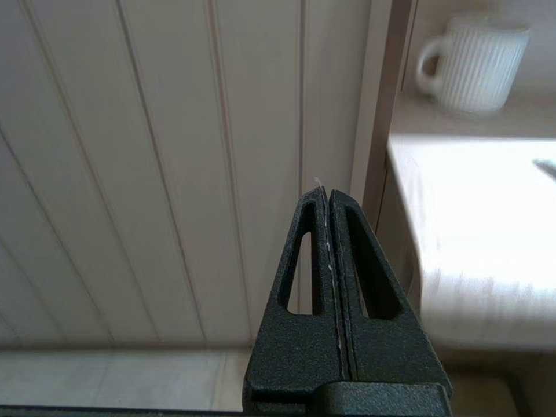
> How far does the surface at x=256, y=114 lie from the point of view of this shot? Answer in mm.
It's roughly 565 mm from the lens.
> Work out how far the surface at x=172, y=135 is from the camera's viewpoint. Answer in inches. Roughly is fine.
I'd estimate 23 in.
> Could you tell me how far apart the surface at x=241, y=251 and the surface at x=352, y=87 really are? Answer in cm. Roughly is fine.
My estimate is 39 cm.
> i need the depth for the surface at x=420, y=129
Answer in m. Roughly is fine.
0.43 m or so.
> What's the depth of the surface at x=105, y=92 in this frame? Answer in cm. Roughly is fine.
Close to 56 cm.
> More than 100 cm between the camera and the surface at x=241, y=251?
Nope
